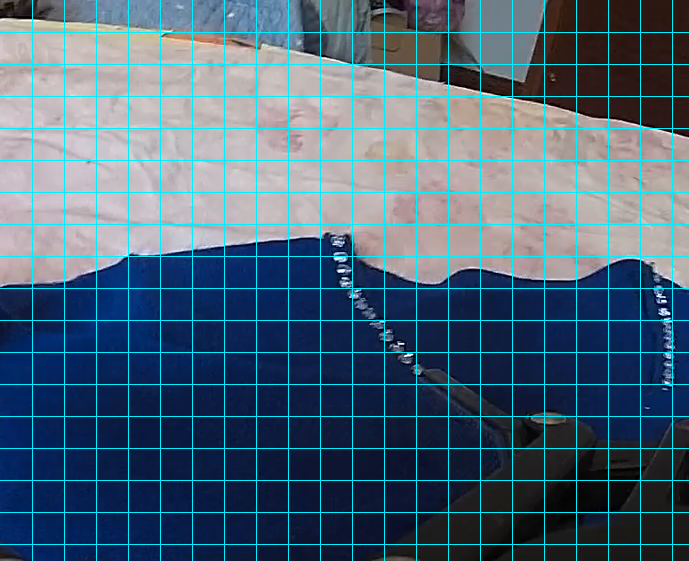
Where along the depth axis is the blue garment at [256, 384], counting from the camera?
229 mm
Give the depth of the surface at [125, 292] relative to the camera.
248 mm
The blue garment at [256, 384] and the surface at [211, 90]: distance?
281 mm
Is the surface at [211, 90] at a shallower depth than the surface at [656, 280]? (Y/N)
N
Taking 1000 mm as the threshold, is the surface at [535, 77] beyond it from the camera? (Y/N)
Y
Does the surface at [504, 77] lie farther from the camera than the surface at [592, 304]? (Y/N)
Y
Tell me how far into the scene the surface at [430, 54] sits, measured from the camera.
1916 mm
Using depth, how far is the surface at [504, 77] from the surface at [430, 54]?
540 mm
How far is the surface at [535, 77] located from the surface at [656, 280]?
2174 mm
